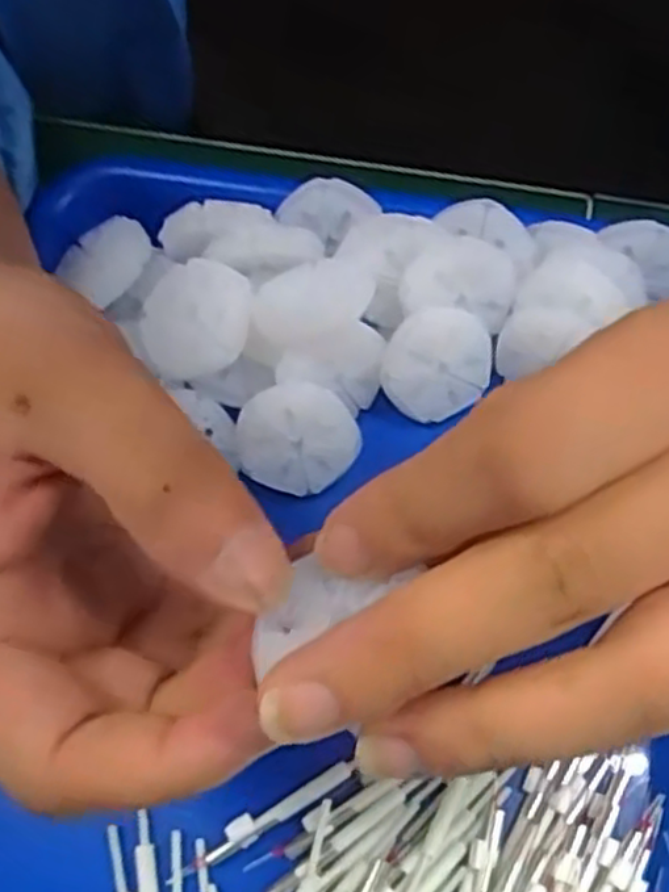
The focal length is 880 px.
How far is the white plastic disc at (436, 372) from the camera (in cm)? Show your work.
Edges: (436, 306), (436, 423)
True size ~ 3.8 cm
Apparent size = 423 - 306 = 117 px
Distance = focal length * true size / apparent size = 880 * 3.8 / 117 = 28.6 cm
